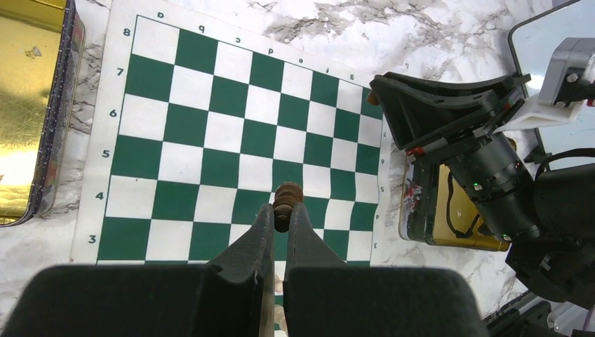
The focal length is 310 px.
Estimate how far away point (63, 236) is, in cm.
24.5
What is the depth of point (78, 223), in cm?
24.9
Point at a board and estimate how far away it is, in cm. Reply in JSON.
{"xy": [232, 115], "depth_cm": 31.2}
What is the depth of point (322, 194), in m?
0.36
